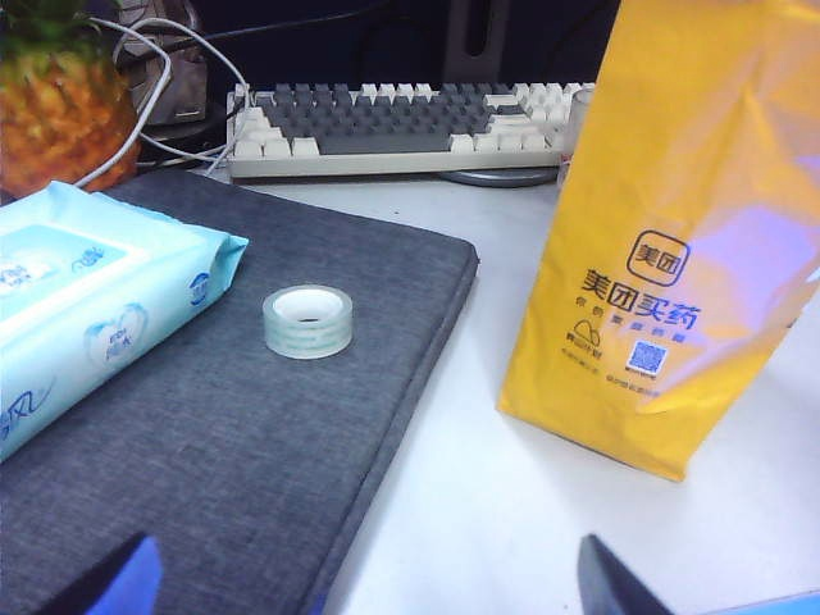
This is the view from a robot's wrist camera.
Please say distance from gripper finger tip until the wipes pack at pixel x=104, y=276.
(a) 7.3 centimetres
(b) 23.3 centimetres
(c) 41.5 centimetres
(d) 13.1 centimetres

b

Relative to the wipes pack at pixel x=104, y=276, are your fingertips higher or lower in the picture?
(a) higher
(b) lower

b

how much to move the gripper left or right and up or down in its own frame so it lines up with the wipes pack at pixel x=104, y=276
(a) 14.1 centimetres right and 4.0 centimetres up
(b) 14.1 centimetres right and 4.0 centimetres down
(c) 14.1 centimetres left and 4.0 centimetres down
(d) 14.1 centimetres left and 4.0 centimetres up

c

